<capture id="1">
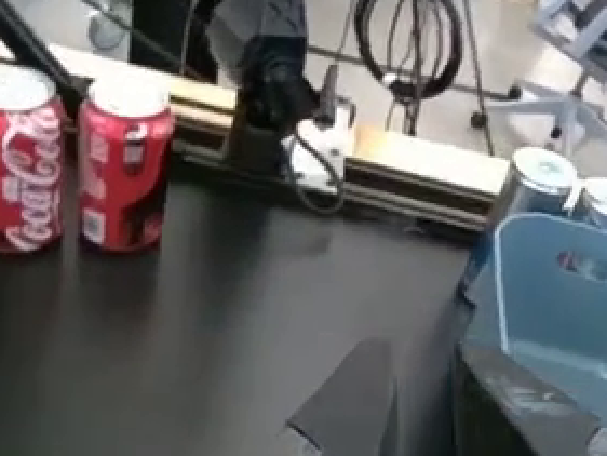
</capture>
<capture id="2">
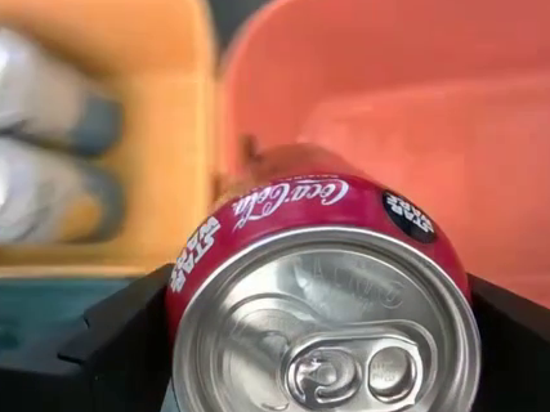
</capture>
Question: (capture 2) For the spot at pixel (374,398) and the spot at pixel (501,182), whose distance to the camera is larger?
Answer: the spot at pixel (501,182)

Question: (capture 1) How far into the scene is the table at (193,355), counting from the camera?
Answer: 49.1 cm

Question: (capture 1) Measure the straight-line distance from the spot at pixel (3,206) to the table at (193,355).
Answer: 16.5 cm

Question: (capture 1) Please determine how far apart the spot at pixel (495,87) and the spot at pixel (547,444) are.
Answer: 317.3 cm

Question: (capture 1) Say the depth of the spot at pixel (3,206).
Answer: 49.2 cm

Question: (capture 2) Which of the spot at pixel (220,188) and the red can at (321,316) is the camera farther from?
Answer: the spot at pixel (220,188)

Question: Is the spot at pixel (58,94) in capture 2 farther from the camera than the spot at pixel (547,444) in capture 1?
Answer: yes

